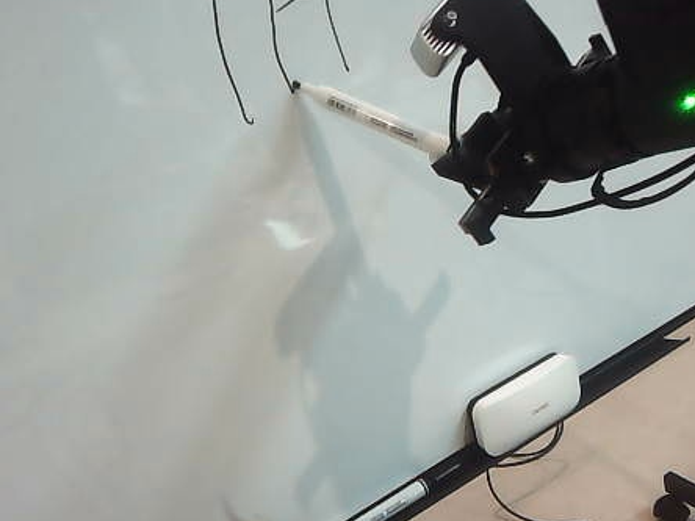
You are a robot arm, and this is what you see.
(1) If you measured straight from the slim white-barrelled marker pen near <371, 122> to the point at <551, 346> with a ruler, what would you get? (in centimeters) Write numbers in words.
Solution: thirty-five centimetres
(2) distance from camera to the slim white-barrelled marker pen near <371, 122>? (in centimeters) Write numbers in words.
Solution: fifty-two centimetres
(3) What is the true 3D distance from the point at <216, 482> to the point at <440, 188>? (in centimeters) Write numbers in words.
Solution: thirty-one centimetres
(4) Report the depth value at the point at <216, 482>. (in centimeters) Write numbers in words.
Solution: fifty-seven centimetres
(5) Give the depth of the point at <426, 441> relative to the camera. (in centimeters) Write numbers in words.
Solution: sixty-eight centimetres
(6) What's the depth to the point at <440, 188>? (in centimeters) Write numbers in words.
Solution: sixty-two centimetres
